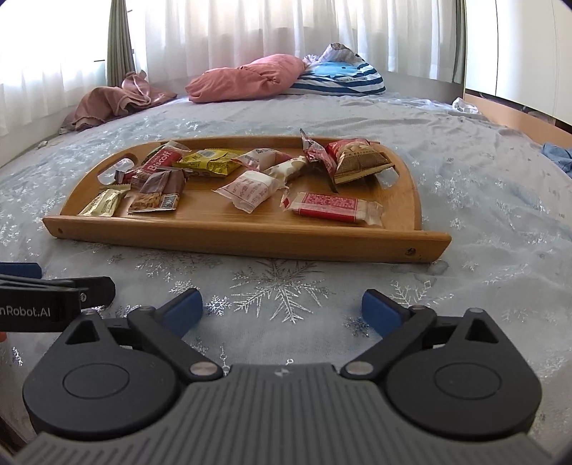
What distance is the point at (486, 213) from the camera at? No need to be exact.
approximately 225 mm
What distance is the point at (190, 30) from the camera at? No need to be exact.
approximately 1308 mm
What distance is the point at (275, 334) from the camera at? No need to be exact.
approximately 134 mm
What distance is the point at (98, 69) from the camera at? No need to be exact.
approximately 1215 mm
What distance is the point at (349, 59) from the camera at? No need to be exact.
approximately 1154 mm
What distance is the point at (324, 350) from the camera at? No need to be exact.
approximately 123 mm
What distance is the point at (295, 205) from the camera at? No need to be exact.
approximately 223 mm
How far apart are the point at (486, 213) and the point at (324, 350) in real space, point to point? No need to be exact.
approximately 234 mm
